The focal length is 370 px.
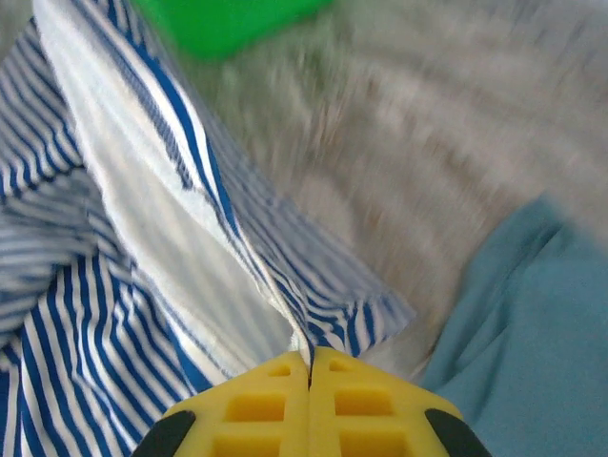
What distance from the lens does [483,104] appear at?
35.4 centimetres

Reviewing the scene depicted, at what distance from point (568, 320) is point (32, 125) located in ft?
1.289

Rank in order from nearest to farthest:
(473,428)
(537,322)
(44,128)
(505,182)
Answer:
(473,428), (537,322), (44,128), (505,182)

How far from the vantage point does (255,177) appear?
0.987 feet

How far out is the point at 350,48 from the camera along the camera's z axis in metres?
0.382

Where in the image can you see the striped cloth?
[304,315]

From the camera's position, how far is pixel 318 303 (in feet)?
0.768

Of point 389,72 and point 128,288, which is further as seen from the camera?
point 389,72

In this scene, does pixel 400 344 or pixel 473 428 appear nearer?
pixel 473 428

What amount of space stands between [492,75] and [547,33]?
0.330 feet

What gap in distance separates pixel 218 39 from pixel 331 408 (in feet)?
1.157

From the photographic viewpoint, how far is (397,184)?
306 millimetres

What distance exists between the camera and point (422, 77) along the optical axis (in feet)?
1.203

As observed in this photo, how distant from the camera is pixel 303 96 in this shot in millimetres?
347

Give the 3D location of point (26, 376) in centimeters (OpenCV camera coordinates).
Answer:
(-16.3, 8.7, 21.7)

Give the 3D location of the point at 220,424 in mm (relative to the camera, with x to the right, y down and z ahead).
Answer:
(-14, 32, 61)

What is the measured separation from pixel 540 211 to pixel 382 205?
12.0 centimetres

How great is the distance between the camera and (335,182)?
1.000 feet
